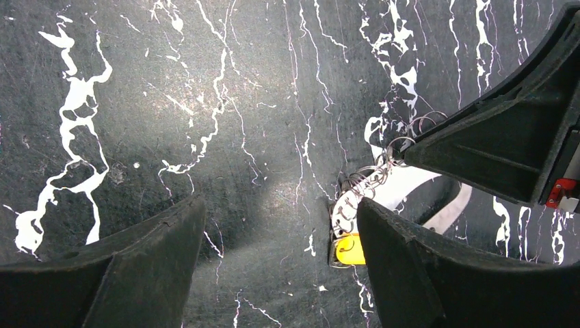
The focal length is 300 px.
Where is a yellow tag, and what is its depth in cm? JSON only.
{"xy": [349, 246], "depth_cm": 21.9}
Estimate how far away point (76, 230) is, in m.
0.15
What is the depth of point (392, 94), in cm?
22.9
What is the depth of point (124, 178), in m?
0.16
